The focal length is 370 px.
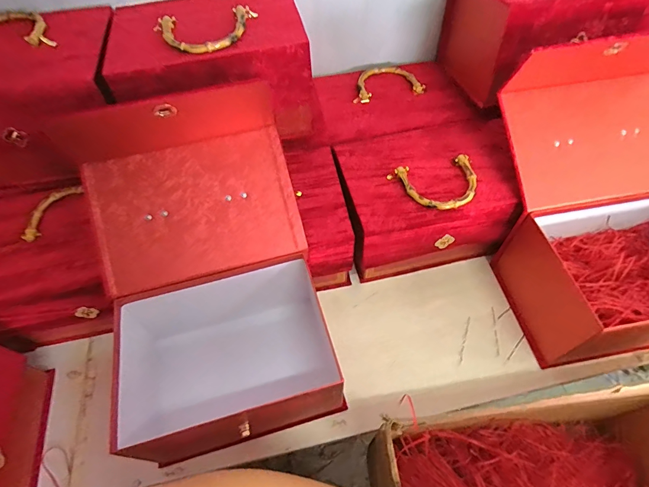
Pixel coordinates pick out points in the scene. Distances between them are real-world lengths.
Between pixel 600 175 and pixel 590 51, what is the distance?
0.197 meters

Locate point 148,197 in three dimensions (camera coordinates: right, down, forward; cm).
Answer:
(-26.4, -6.9, 54.9)

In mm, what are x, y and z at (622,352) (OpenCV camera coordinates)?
(497, 183, 611)

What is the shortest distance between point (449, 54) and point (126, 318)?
2.641 ft

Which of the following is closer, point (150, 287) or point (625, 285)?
point (150, 287)

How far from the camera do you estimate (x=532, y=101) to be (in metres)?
0.612

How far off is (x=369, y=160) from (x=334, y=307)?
0.923ft

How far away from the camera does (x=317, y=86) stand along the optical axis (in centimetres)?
78.2

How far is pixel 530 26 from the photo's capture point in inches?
23.57

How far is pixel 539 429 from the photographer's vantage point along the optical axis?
2.355 feet

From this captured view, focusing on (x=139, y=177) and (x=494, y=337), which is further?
(x=494, y=337)

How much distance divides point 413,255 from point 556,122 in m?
0.323

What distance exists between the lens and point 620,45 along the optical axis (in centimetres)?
54.9

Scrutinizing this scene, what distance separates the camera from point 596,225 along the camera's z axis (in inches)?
26.10

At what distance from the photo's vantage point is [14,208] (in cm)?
63.6

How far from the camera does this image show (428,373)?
62.5 cm

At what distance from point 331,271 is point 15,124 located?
20.49 inches

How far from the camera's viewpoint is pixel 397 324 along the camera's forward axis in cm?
68.2

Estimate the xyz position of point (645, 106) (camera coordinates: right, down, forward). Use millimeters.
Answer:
(541, -230, 616)

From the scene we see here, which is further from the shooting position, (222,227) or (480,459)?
(480,459)

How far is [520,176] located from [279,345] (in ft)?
1.624

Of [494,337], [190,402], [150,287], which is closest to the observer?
[150,287]

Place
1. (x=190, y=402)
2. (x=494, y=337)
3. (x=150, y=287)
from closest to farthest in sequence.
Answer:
(x=150, y=287) → (x=190, y=402) → (x=494, y=337)
